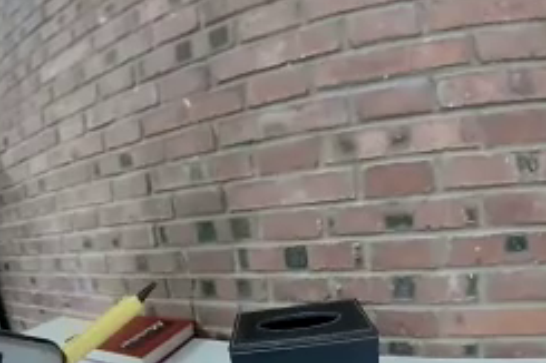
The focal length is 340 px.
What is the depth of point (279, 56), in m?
0.510
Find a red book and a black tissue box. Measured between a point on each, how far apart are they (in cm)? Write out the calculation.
Red book: pixel (139, 344), depth ≈ 61.2 cm
Black tissue box: pixel (306, 348), depth ≈ 42.2 cm
Offset across the image ≈ 29.6 cm
Depth offset = 61.2 − 42.2 = 19.0 cm
Total distance = √(offset across the image² + depth offset²) = √(29.6² + 19.0²) = 35.2 cm
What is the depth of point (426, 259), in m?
0.477
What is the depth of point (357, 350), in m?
0.419
